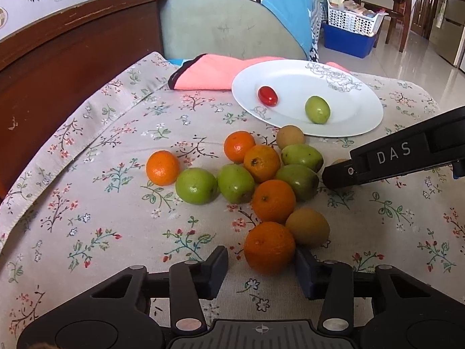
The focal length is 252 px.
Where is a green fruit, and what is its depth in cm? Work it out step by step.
Position in the image: (317, 109)
Edges: (304, 110), (330, 110)
Size in pixels = 330 - 304 = 26 px
True size: about 2.9 cm
Depth = focal length * true size / size in pixels = 252 * 2.9 / 26 = 28.1 cm
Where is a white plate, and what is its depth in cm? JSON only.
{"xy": [347, 119], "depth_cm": 28.5}
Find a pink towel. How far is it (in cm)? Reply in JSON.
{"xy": [208, 74], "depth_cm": 33.1}
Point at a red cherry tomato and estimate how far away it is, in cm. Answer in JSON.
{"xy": [267, 95], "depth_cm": 28.3}
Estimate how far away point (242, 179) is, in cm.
19.0
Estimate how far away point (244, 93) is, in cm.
29.5
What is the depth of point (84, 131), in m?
0.25
